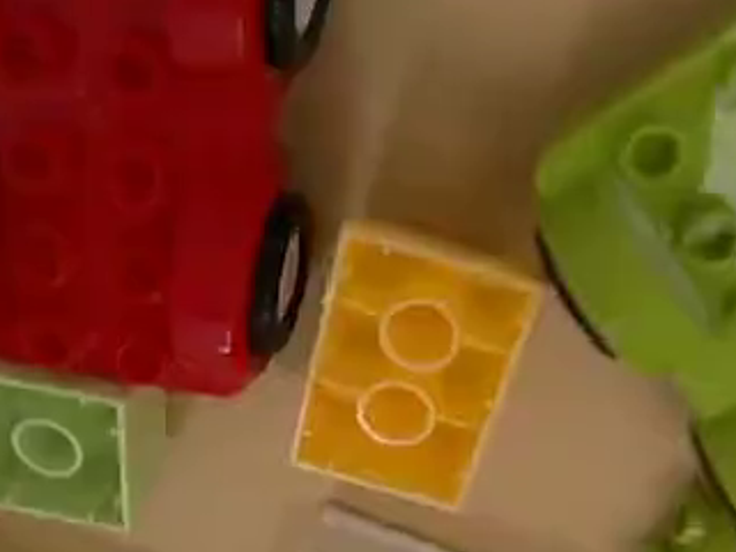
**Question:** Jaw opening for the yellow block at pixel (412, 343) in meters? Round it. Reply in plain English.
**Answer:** 0.03 metres

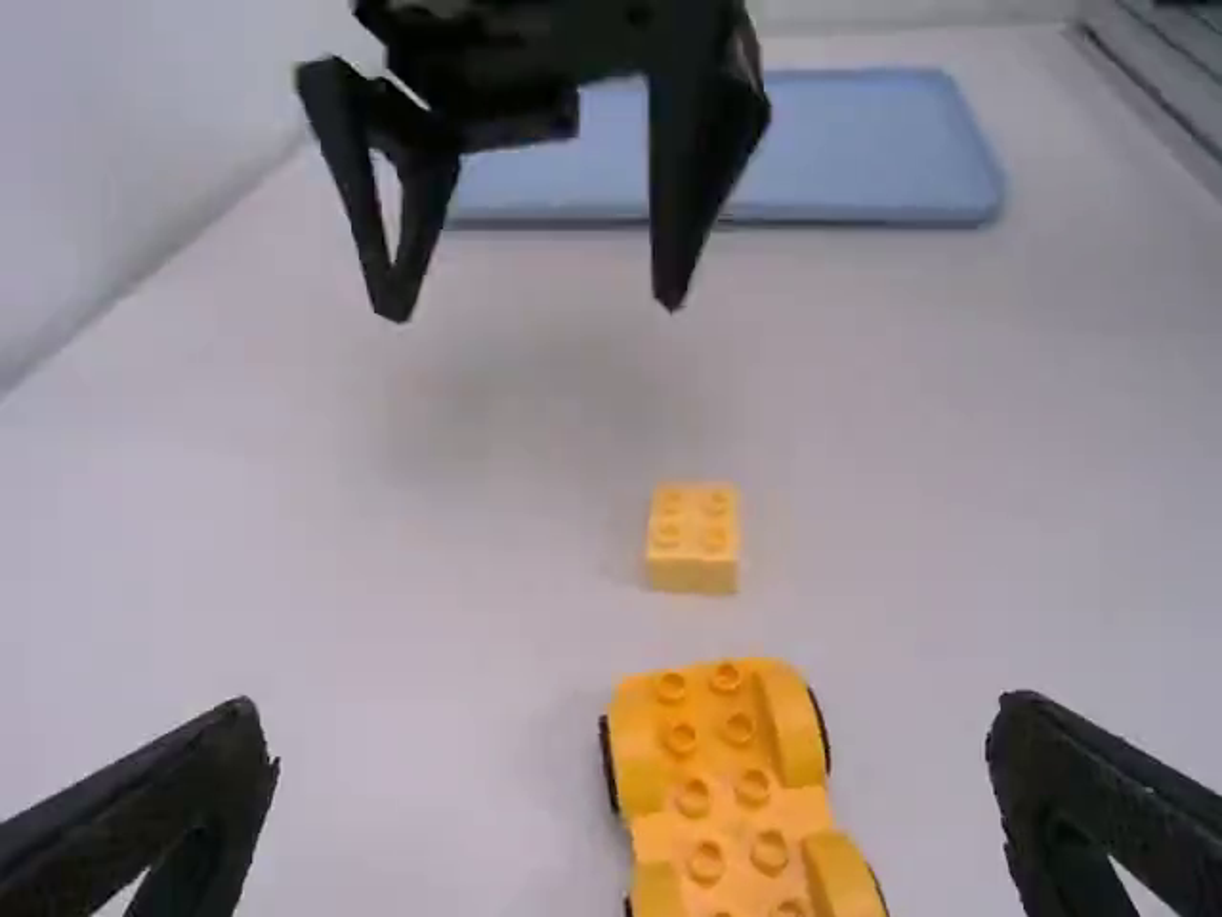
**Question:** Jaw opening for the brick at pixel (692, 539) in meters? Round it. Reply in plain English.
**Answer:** 0.03 metres

